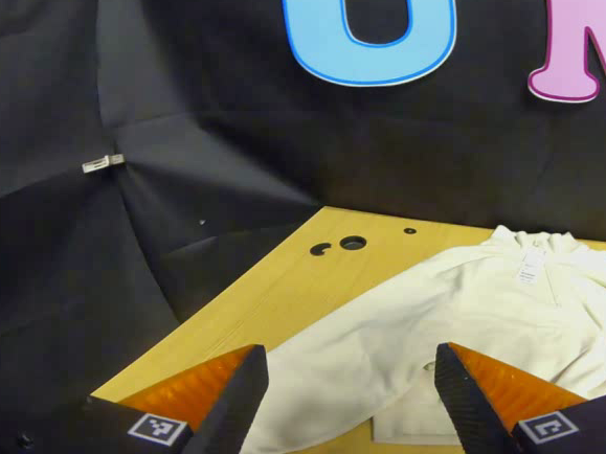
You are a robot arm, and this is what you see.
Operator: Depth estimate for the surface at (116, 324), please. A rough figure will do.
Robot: 72 cm
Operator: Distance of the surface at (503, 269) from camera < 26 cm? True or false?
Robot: False
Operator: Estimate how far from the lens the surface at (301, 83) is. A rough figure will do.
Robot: 57 cm
